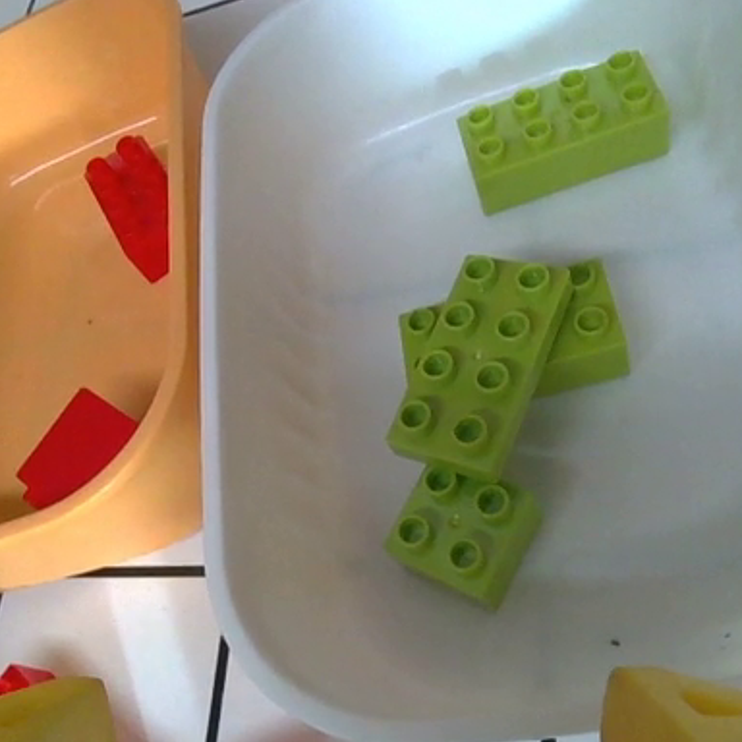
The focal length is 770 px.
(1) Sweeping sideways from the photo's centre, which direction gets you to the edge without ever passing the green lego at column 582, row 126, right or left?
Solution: Left.
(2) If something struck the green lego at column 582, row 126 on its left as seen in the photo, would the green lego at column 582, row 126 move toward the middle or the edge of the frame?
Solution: The edge.
